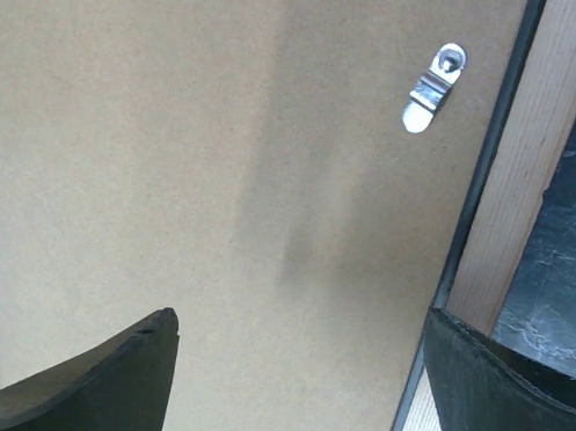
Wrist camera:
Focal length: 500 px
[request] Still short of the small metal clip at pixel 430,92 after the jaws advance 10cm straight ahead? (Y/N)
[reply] N
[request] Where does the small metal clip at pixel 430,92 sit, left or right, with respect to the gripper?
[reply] Right
